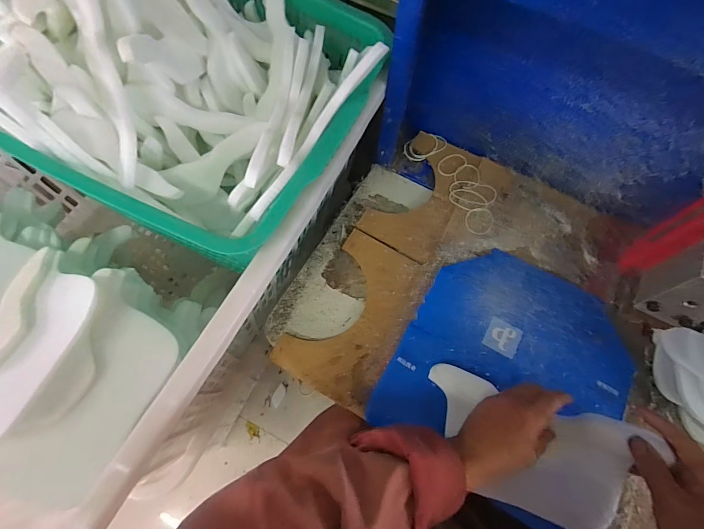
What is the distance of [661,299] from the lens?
25.5 cm

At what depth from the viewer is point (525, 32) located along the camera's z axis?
480 mm

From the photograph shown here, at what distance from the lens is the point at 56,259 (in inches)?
18.14

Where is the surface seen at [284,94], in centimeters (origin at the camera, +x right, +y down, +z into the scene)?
(-8.9, -22.4, 48.1)

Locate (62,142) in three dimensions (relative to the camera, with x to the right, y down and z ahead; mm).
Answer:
(-329, -138, 415)

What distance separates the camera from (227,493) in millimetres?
277

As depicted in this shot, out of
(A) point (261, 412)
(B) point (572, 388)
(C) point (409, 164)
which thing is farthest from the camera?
(A) point (261, 412)

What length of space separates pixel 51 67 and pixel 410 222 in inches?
19.48

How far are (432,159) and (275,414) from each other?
0.834 metres

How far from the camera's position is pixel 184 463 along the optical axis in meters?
0.676

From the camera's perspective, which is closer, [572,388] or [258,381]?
[572,388]

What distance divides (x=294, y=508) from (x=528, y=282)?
1.478 ft

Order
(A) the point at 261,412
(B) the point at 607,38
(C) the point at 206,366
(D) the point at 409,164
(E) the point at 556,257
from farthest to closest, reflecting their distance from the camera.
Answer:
1. (A) the point at 261,412
2. (D) the point at 409,164
3. (E) the point at 556,257
4. (B) the point at 607,38
5. (C) the point at 206,366

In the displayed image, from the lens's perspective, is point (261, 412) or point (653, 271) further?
point (261, 412)

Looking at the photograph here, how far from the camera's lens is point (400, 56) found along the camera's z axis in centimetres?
47.2

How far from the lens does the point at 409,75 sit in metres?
0.496

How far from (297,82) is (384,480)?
1.542ft

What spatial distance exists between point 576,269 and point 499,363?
0.692 feet

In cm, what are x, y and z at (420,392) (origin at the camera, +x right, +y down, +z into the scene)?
(9.1, 17.1, 48.8)

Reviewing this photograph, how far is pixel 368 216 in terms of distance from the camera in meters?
0.599

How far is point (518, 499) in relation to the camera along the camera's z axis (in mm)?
455

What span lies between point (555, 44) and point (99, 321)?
2.117 ft

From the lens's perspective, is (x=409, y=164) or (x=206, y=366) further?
(x=409, y=164)
